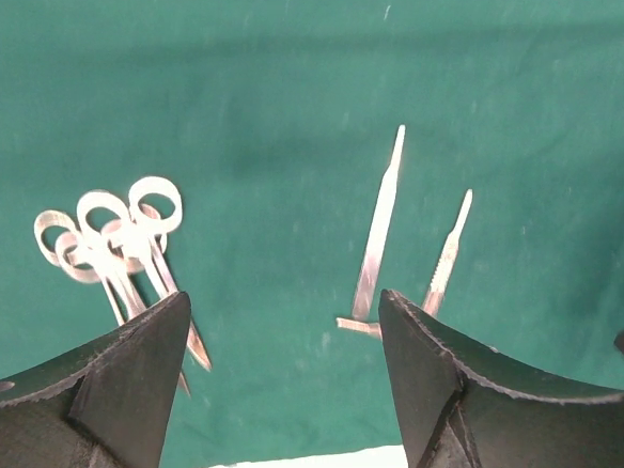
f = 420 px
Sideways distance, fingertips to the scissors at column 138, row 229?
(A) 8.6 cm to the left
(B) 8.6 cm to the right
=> A
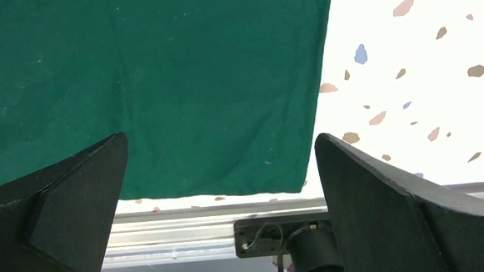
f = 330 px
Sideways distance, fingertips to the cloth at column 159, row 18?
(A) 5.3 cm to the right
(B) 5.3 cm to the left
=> B
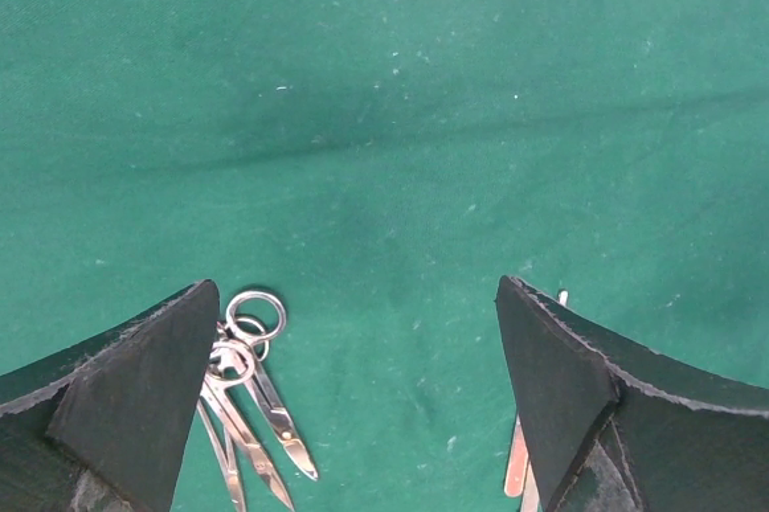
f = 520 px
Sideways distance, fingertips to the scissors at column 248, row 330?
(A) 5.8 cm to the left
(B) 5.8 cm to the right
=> A
